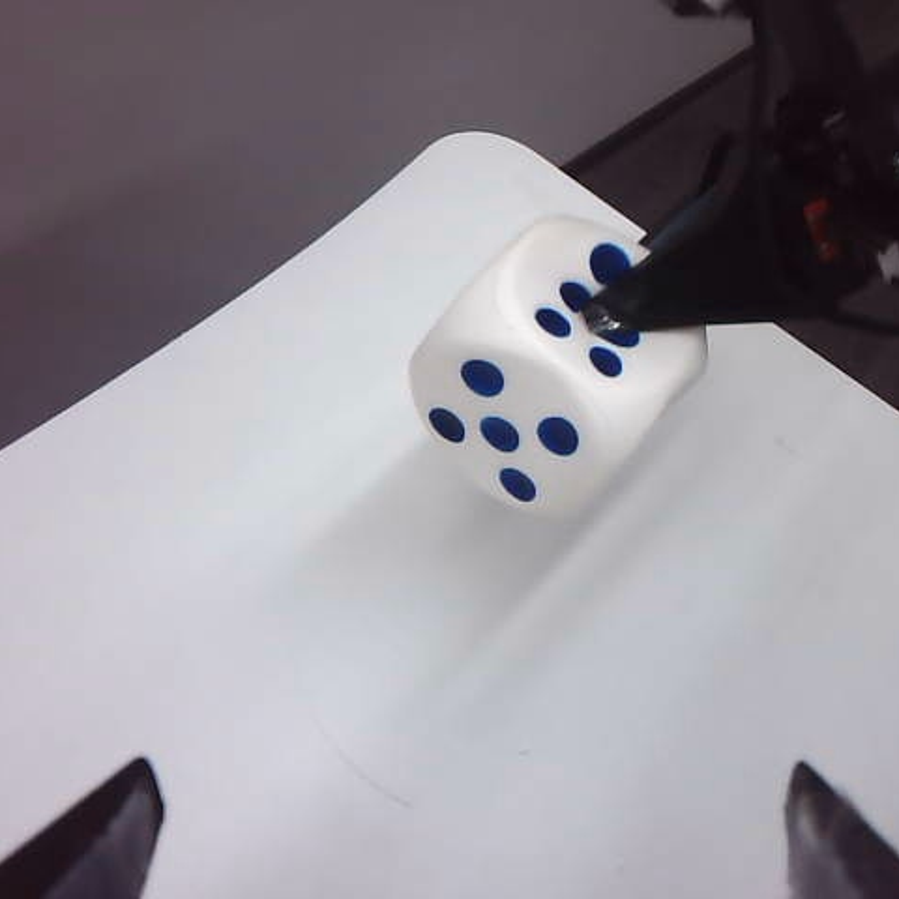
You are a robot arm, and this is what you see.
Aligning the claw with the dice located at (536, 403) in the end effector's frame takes 0.3 cm right and 3.8 cm down.
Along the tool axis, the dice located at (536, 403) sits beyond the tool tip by 17.9 cm.
